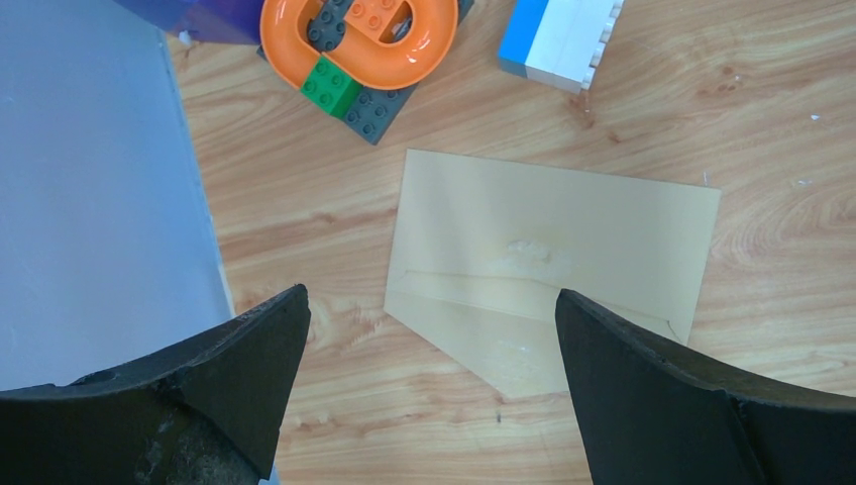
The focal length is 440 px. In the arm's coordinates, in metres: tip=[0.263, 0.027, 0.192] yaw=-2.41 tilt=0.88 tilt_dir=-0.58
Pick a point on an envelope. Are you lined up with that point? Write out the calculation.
Envelope: at (546, 232)
Spot straight below the gripper: (502, 259)
Error right in the image ≈ 0.031 m
Error up in the image ≈ 0.021 m
Image right, in the arm's axes = (cos(yaw), sin(yaw)) = (cos(-2.41), sin(-2.41)) = (-0.744, -0.668)
Image up, in the arm's axes = (-sin(yaw), cos(yaw)) = (0.668, -0.744)
Move = error right × image right + error up × image up = 0.031 × (-0.744, -0.668) + 0.021 × (0.668, -0.744) = (-0.009, -0.036) m
Target = tip + move = (0.263, 0.027) + (-0.009, -0.036) = (0.254, -0.009) m
Distance to move = √((-0.009)² + (-0.036)²) = 0.037 m
Lined up (within 0.02 m)? 0.037 ≥ 0.02, so no
